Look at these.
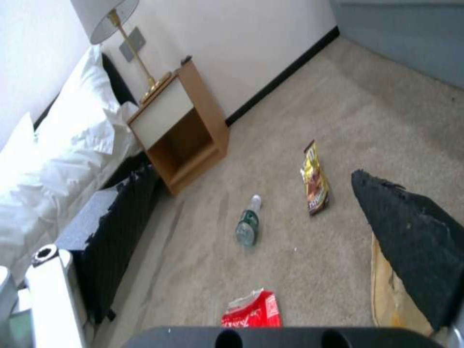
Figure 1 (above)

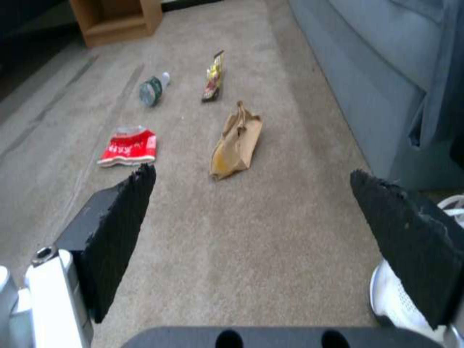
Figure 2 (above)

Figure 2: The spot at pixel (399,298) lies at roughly 0.296 meters from the camera.
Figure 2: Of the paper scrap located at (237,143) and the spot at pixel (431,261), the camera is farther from the paper scrap located at (237,143).
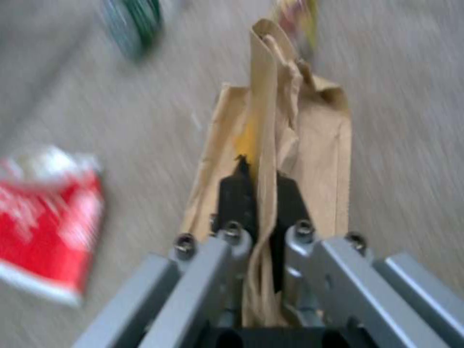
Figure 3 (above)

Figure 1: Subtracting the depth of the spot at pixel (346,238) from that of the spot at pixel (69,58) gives 1.096 meters.
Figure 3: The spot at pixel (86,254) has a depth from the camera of 0.210 meters.
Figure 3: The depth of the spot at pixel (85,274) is 0.212 meters.
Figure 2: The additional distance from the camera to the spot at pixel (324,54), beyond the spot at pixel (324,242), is 0.340 meters.
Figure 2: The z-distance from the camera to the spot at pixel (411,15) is 0.331 meters.
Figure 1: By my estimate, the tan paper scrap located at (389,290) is 0.373 meters from the camera.
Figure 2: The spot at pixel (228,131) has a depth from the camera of 0.579 meters.
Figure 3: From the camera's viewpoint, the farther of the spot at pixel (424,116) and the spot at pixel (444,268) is the spot at pixel (424,116).
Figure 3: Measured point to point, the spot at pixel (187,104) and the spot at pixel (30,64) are 0.323 meters apart.
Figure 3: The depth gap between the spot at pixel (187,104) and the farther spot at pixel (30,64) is 0.109 meters.
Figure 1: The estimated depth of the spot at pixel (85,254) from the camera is 0.068 meters.
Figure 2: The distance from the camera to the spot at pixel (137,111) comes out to 0.849 meters.
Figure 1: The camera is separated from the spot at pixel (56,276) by 0.062 meters.
